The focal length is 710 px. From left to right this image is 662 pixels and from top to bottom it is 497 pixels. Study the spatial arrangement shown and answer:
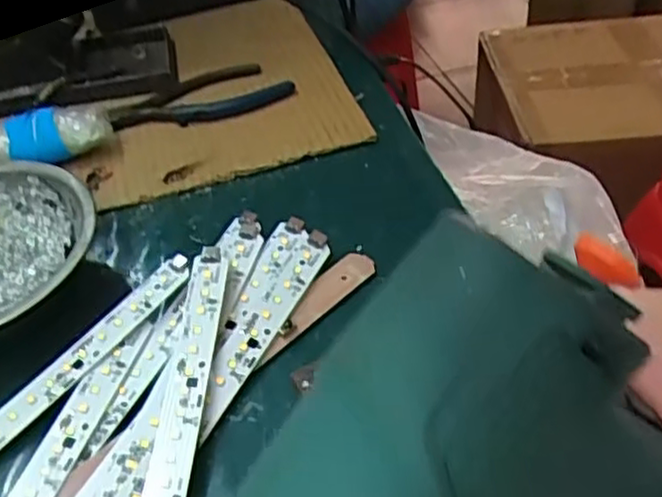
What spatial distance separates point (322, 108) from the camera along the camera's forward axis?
0.456m

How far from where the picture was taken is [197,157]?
0.435 metres

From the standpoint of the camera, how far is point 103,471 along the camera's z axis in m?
0.295

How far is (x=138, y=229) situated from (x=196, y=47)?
17.6 cm

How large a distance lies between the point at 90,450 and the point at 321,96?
26.4 cm

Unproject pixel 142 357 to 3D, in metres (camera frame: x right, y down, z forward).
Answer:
(-0.087, 0.050, 0.331)

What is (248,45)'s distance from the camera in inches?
19.29

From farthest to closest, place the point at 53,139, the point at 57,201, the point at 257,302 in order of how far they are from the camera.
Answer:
the point at 53,139 → the point at 57,201 → the point at 257,302

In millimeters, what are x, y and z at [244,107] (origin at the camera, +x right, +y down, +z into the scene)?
(-56, -90, 460)

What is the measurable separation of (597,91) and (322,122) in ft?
2.415

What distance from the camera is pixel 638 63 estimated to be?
1.063 metres

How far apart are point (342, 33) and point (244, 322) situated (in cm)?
23.9

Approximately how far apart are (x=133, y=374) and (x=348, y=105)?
0.728 ft

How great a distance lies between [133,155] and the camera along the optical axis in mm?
438

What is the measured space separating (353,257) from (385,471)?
0.839ft

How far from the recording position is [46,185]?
1.264 ft

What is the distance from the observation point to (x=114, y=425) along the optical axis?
1.023 ft

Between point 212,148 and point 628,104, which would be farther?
point 628,104

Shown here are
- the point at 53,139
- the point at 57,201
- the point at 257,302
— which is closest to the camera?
the point at 257,302

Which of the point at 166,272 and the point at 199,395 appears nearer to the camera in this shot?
the point at 199,395

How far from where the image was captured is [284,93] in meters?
0.467

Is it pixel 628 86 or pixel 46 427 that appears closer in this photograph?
pixel 46 427

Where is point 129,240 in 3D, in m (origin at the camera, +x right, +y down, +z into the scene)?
(-0.112, -0.005, 0.399)
